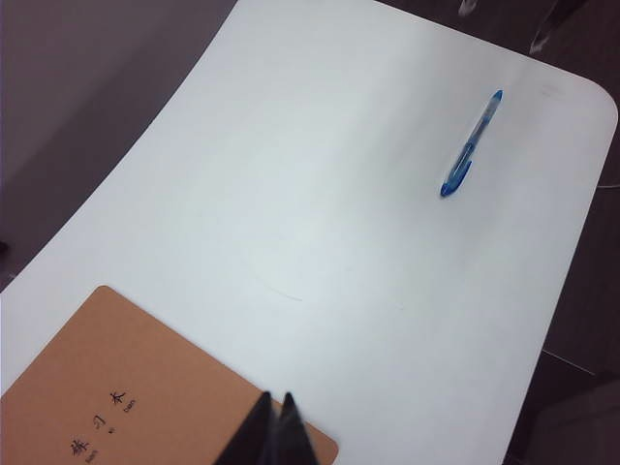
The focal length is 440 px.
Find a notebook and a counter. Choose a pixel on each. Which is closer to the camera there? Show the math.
Notebook: pixel (146, 383), depth ≈ 36.4 cm
Counter: pixel (320, 243), depth ≈ 41.7 cm
Depths: 36.4 < 41.7
Closer: notebook
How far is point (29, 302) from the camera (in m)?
0.398
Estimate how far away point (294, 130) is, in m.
0.473
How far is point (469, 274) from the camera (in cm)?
40.1
